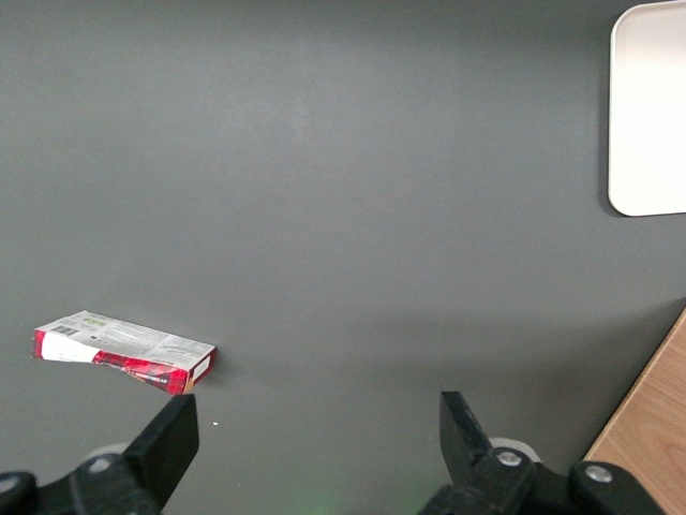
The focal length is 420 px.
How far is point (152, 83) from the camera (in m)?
0.58
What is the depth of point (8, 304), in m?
0.65
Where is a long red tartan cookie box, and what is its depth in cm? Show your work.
Location: (165, 359)
Edge pixels: (39, 328), (206, 373)
Span in pixels = sqrt((206 - 39)^2 + (373 - 328)^2) = 173 px
True span: about 22.5 cm
Distance from the camera = focal length * true span / span in pixels = 420 * 22.5 / 173 = 54.6 cm
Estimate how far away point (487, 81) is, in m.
0.56
